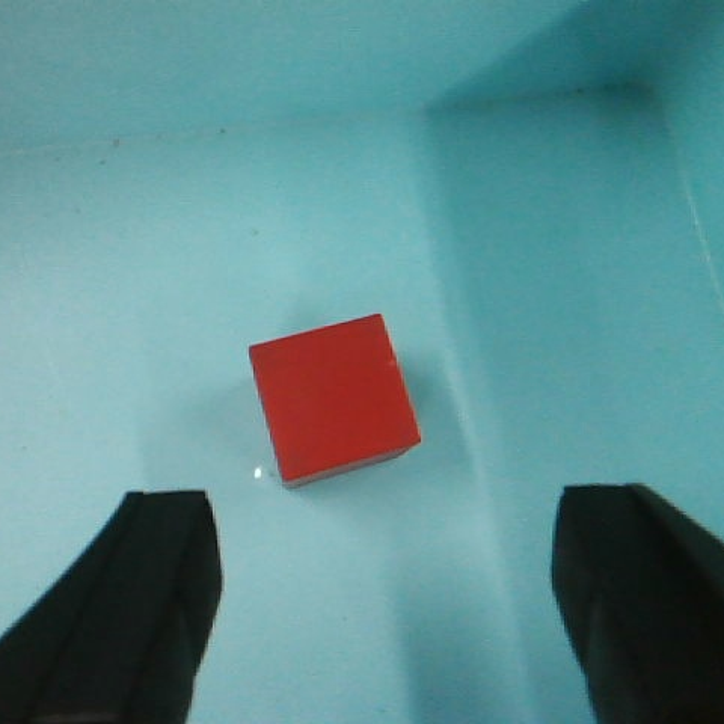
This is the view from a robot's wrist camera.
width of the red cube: 3.6 cm
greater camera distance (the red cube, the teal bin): the teal bin
